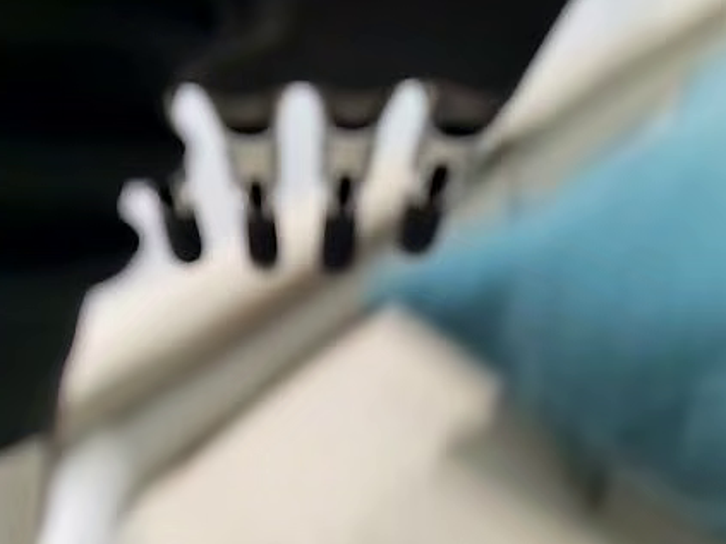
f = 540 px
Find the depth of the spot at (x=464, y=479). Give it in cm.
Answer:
19.6
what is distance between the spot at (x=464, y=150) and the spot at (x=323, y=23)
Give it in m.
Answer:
0.049
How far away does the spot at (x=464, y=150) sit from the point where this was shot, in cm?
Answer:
11.8
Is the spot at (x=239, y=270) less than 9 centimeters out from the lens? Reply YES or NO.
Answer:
NO
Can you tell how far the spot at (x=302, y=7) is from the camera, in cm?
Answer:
7.4
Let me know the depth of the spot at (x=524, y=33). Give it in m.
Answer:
0.088
